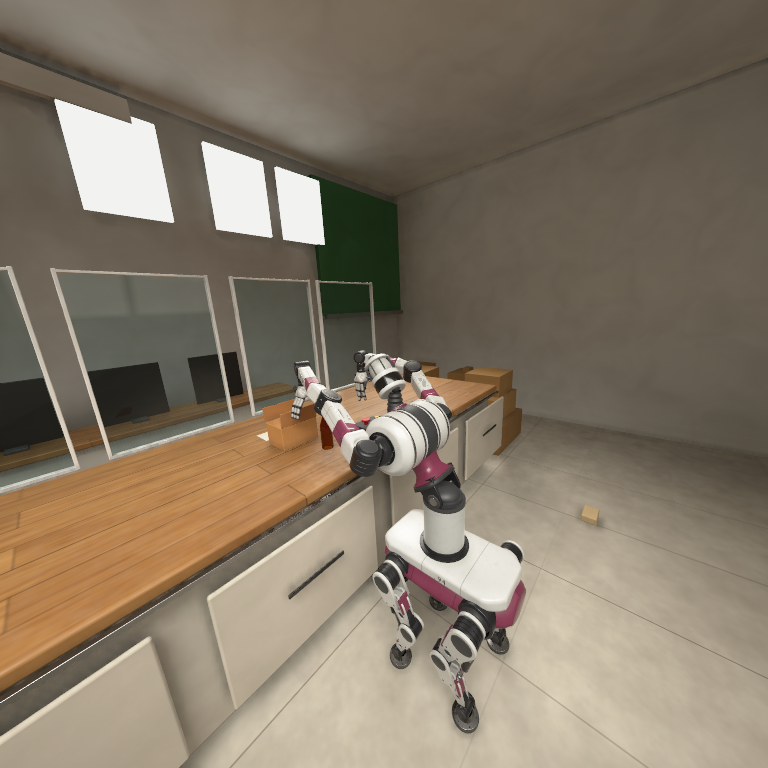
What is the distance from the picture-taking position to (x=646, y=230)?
2.87m

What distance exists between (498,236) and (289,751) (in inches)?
179.30

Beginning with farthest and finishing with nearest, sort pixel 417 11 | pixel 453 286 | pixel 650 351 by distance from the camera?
pixel 453 286
pixel 650 351
pixel 417 11

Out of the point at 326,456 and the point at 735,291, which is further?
the point at 735,291

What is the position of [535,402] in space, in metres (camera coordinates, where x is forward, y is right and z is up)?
(3.899, 2.012, -0.246)

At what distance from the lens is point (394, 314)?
16.547ft

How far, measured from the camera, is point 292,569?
115.2 centimetres

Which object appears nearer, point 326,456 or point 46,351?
point 326,456

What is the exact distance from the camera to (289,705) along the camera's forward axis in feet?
3.79

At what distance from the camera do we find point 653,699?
3.671ft

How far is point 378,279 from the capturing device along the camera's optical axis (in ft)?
14.63

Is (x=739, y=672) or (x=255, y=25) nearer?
(x=739, y=672)

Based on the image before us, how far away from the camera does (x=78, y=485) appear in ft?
4.35

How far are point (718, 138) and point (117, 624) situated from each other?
473.2 centimetres

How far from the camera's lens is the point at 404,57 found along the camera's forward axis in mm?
2069

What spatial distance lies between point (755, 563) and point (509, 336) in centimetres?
284.3

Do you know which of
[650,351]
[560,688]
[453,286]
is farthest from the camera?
[453,286]

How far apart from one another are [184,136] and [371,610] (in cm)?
390.7

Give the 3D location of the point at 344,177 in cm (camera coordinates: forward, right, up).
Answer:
(388.0, -52.2, 272.9)

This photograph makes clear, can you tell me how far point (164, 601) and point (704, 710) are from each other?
6.260ft

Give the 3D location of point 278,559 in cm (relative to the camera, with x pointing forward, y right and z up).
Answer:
(109.7, -39.4, -65.6)

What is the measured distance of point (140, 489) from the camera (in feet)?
4.16

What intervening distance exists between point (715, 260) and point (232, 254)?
4.54 metres
